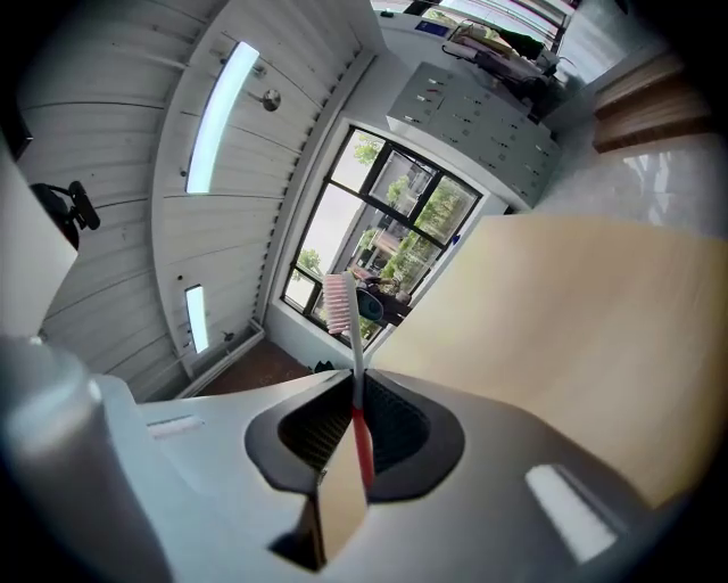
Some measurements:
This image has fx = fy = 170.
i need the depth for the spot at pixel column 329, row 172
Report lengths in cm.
231.2 cm
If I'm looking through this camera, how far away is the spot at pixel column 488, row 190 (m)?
1.578 m
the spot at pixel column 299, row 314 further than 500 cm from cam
no
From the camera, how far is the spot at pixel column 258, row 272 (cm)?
278.0 cm
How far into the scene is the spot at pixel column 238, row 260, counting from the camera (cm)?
216.4 cm
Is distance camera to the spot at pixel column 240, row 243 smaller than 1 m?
no
